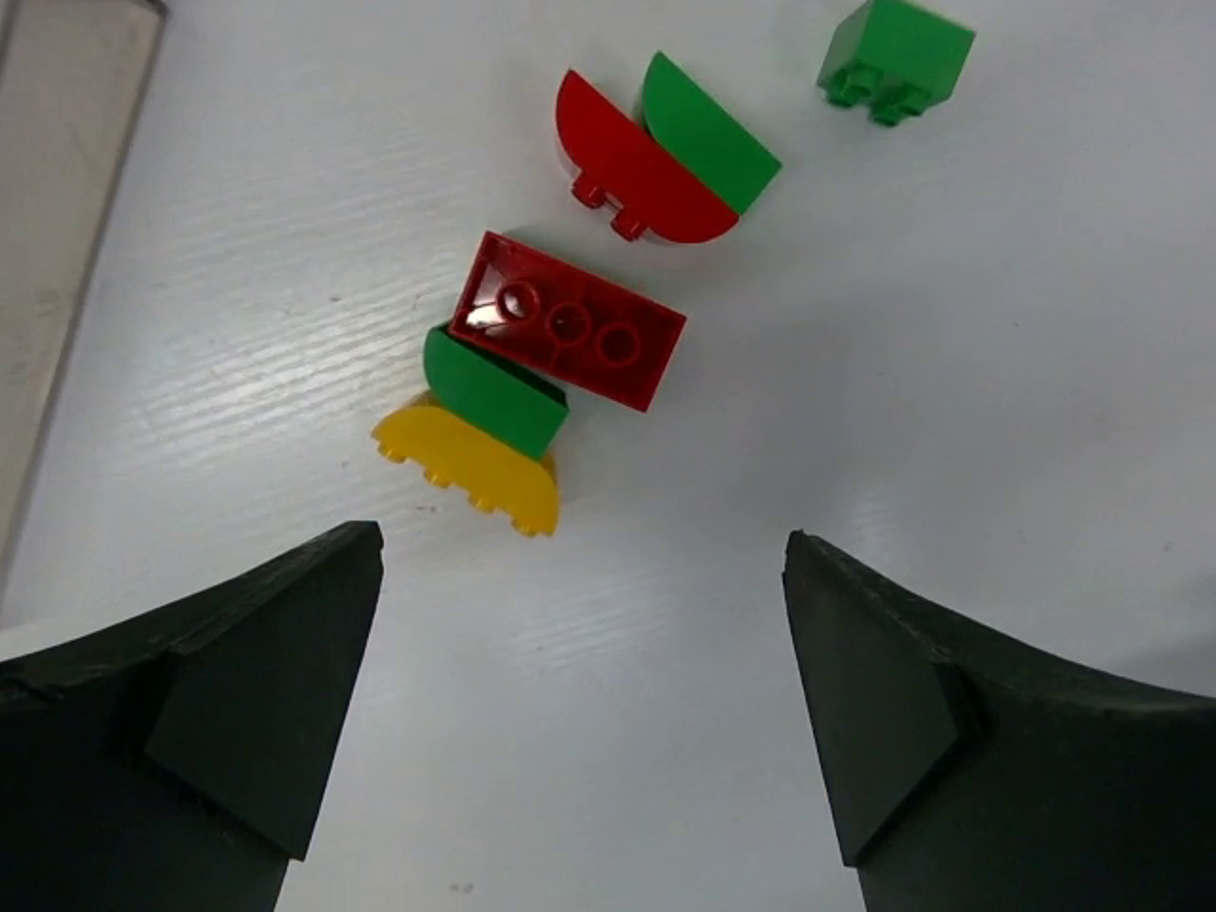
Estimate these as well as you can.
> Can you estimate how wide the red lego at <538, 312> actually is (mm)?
31
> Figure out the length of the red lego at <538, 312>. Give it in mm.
63
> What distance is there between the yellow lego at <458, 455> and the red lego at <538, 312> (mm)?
49
